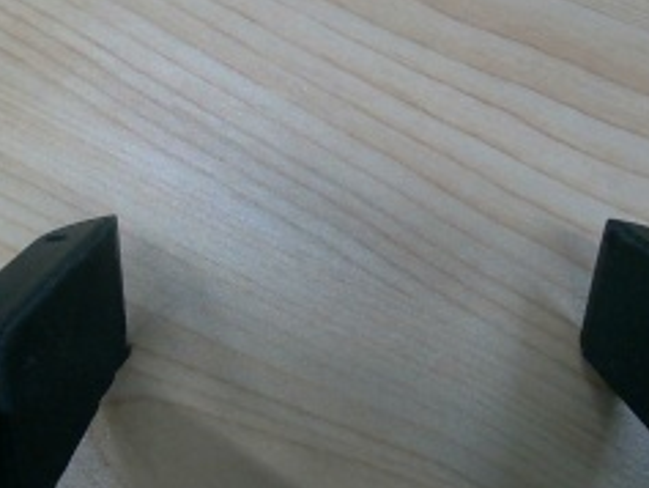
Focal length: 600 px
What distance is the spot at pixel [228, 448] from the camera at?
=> 0.094 meters.
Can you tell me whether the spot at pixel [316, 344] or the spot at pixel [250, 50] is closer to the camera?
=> The spot at pixel [316, 344].
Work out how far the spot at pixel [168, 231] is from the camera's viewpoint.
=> 0.110 meters.
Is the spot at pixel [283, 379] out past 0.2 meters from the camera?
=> No.
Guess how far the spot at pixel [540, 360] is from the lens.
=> 0.102 meters.
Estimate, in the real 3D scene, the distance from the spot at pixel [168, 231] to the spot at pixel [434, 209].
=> 0.050 meters.
